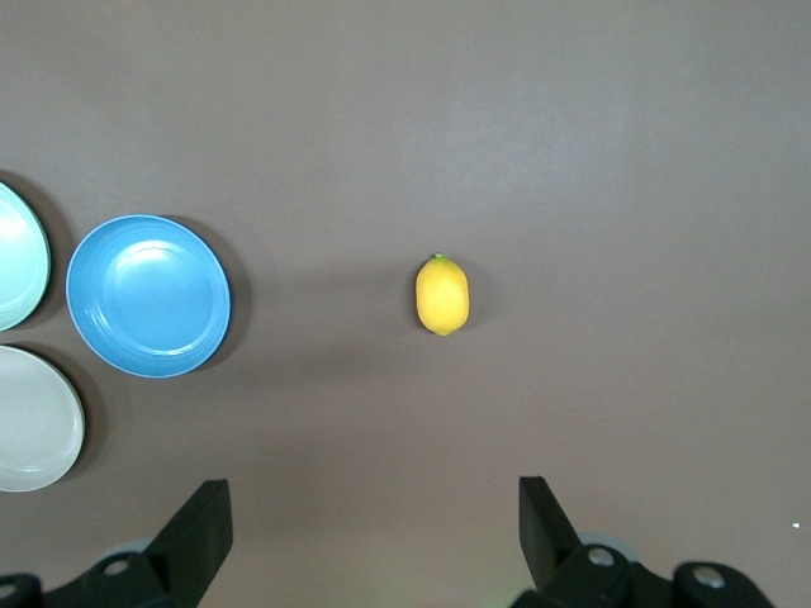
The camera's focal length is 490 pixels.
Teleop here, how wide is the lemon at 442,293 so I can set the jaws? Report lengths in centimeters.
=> 6.2 centimeters
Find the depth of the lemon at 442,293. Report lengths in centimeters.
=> 54.1 centimeters
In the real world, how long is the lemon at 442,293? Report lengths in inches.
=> 3.6 inches
